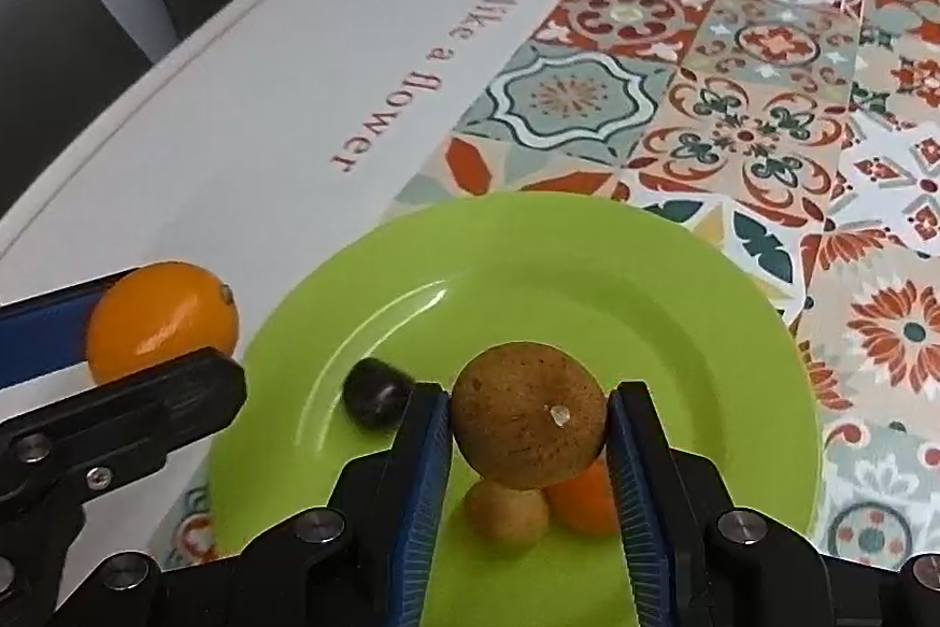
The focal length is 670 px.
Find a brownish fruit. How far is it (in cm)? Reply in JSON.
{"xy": [509, 517], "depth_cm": 18.8}
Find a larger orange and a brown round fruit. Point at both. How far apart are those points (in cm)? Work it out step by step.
Larger orange: pixel (156, 314), depth ~ 12.4 cm
Brown round fruit: pixel (527, 411), depth ~ 10.5 cm
Gap across the image ~ 8.0 cm
Depth gap = 12.4 - 10.5 = 1.9 cm
Total distance = sqrt(gap across the image**2 + depth gap**2) = sqrt(8.0**2 + 1.9**2) = 8.2 cm
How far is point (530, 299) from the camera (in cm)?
26.7
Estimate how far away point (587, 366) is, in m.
0.245
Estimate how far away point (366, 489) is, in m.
0.089
